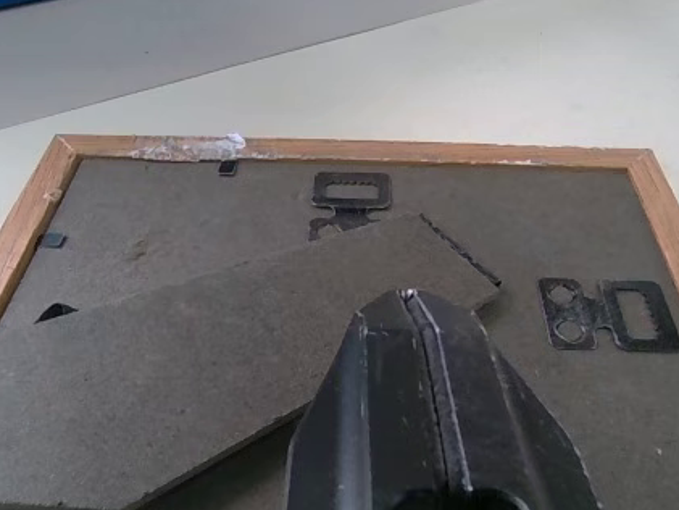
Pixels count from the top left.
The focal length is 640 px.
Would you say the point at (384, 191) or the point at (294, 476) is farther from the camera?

The point at (384, 191).

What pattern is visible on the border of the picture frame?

A wood grain pattern

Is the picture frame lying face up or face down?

The picture frame is lying face down.

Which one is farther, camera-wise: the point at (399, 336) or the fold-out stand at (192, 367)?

The fold-out stand at (192, 367).

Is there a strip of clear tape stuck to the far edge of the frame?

Yes, there is a strip of clear tape on the far edge of the frame.

